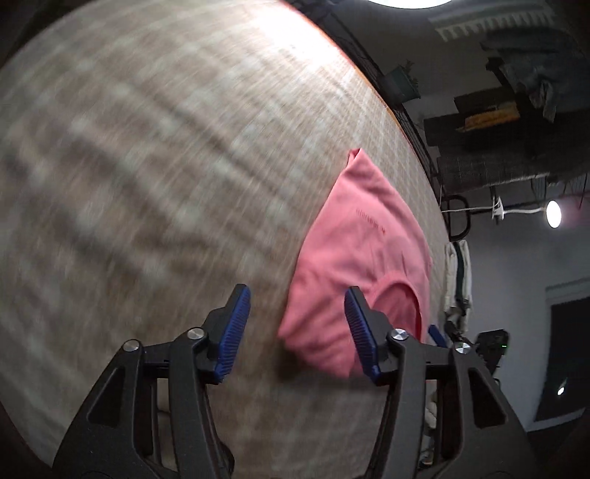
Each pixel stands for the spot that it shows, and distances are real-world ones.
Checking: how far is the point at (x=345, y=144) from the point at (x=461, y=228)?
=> 119.1 centimetres
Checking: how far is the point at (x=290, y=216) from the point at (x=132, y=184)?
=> 12.1 centimetres
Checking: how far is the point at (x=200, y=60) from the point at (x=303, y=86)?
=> 12.3 centimetres
